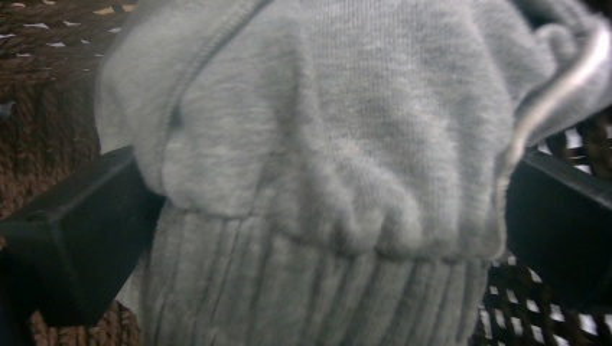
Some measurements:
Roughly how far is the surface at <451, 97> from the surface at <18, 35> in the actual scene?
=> 14.1 cm
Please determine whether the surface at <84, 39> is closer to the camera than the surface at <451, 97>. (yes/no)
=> No
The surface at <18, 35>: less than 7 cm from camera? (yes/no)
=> No
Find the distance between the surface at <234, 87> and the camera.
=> 7.1 cm
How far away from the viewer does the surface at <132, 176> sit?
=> 7.2 cm
